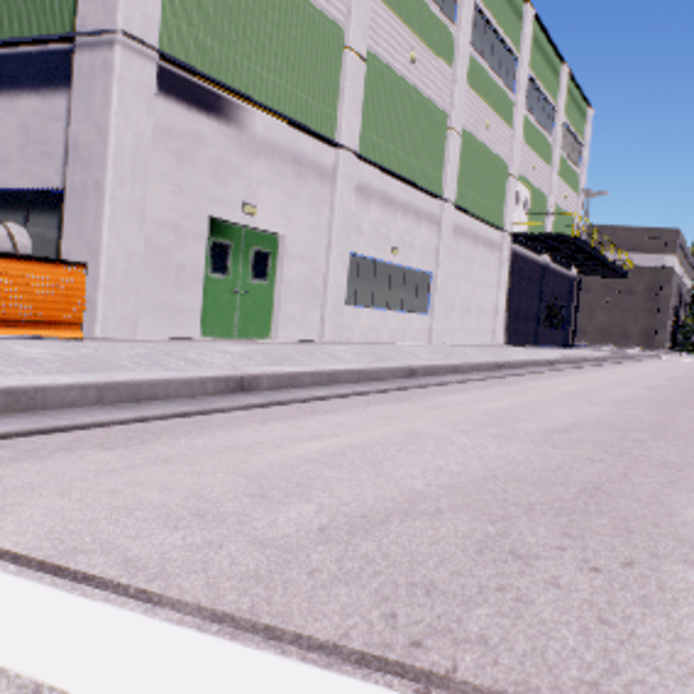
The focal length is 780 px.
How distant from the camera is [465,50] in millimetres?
27602

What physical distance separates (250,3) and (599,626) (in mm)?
16415

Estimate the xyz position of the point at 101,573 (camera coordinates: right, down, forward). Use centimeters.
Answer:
(-83, 77, 267)

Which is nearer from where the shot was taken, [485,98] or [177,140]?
[177,140]

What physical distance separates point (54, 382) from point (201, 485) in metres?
2.14

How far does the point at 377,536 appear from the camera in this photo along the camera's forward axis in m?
3.38

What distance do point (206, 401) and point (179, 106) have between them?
31.4 feet

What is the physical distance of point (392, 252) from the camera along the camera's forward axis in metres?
24.1

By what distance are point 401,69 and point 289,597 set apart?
22.9m

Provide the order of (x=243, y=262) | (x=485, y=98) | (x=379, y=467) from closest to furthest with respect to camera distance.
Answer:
1. (x=379, y=467)
2. (x=243, y=262)
3. (x=485, y=98)

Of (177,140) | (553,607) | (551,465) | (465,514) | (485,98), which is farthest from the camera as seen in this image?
(485,98)

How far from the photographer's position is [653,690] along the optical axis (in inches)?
82.0

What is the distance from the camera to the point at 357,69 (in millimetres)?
20605

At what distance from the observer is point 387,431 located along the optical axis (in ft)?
21.5

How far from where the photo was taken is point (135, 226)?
45.4ft

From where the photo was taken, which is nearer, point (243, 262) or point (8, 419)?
point (8, 419)

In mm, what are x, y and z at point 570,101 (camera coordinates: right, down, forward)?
(12799, -13899, 44181)

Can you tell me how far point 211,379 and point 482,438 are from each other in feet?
8.39

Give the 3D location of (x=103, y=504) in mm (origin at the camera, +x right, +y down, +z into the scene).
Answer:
(-1082, 711, 3544)

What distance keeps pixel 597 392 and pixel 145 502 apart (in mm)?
10967

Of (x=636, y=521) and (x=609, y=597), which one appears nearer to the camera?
(x=609, y=597)

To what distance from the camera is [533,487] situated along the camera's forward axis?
470 centimetres

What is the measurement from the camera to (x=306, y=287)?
777 inches
